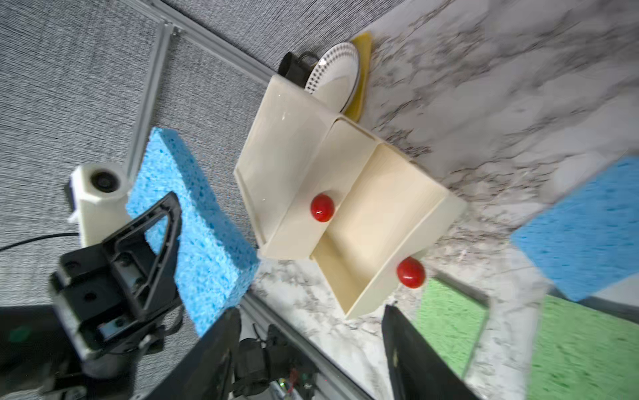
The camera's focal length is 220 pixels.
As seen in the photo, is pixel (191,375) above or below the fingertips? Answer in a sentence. Pixel (191,375) appears below the fingertips in the photo.
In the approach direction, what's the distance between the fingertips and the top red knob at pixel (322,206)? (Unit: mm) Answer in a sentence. Depth-wise, along the approach, the top red knob at pixel (322,206) lies in front of the fingers by 164 mm.
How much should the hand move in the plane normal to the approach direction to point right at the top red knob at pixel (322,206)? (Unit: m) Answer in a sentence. To line the gripper up with the top red knob at pixel (322,206) in its own frame, it should move 0.012 m to the right and 0.040 m down.
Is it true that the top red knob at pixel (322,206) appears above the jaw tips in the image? Yes.
